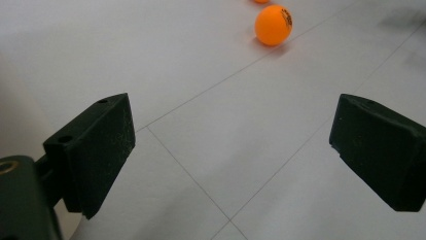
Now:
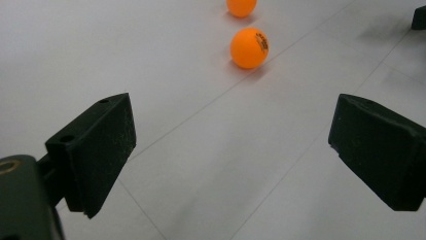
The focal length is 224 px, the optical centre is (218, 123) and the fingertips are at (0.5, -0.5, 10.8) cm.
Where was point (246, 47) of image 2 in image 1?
[271, 23]
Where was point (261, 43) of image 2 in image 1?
[286, 19]
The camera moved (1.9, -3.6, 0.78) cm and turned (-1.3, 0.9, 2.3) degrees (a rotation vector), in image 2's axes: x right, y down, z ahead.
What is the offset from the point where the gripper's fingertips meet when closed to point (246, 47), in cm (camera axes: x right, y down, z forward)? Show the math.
Match in image 1: (271, 23)
Lens distortion: small
Without the rotation = (271, 23) rotated by (1.3, -0.9, -2.3) degrees = (264, 15)
Disparity in y = 15 − 47 = -32 px
Pixels from centre = 15 − 123 = -108 px
Depth = (focal length × move down − pixels from centre × move ahead) ÷ disparity = (224 × (-3.6) − (-108) × 0.78) ÷ (-32) = (-806.4 − (-84.24)) ÷ (-32) = -722.16 ÷ (-32) = 22.6 cm
Right of the camera = (x − centre x) × depth ÷ focal length = (246 − 218) × 22.6 ÷ 224 = 2.8 cm
Down from the camera = (y − centre y) × depth ÷ focal length = (47 − 123) × 22.6 ÷ 224 = -7.7 cm
From the fingertips = (right, down, depth) − fingertips = (2.8, -7.7, 22.6) − (0.5, -0.5, 10.8) = (2.3, -7.2, 11.8) cm
If I closed now, would that point be between the fingertips? no
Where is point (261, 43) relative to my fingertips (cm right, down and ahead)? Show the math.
Match in image 1: (286, 19)
Lens distortion: small
Without the rotation = (286, 19) rotated by (1.3, -0.9, -2.3) degrees = (279, 11)
Disparity in y = 11 − 43 = -32 px
Pixels from centre = 11 − 123 = -112 px
Depth = (focal length × move down − pixels from centre × move ahead) ÷ disparity = (224 × (-3.6) − (-112) × 0.78) ÷ (-32) = (-806.4 − (-87.36)) ÷ (-32) = -719.04 ÷ (-32) = 22.5 cm
Right of the camera = (x − centre x) × depth ÷ focal length = (261 − 218) × 22.5 ÷ 224 = 4.3 cm
Down from the camera = (y − centre y) × depth ÷ focal length = (43 − 123) × 22.5 ÷ 224 = -8.0 cm
From the fingertips = (right, down, depth) − fingertips = (4.3, -8.0, 22.5) − (0.5, -0.5, 10.8) = (3.8, -7.5, 11.7) cm
If I closed now, would that point be between the fingertips? no
